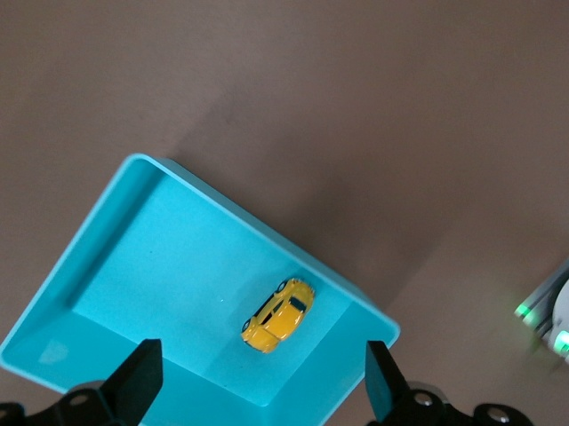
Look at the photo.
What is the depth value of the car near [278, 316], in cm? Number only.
40.9
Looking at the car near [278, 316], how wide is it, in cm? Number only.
5.0
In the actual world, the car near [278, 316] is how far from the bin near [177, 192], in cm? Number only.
18.8
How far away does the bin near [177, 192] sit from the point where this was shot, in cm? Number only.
39.6
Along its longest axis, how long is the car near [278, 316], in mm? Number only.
105
